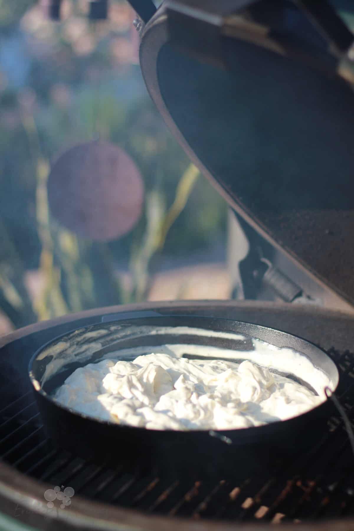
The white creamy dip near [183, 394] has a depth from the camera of 73.8 cm.
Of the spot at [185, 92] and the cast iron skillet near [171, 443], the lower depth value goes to the cast iron skillet near [171, 443].
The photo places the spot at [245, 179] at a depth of 88.9 cm.
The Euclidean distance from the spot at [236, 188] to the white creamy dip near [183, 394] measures 27.0 cm.
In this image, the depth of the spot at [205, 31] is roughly 60.8 cm.
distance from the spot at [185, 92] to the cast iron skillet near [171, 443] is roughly 39.2 cm
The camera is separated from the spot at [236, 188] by 88.0 cm.
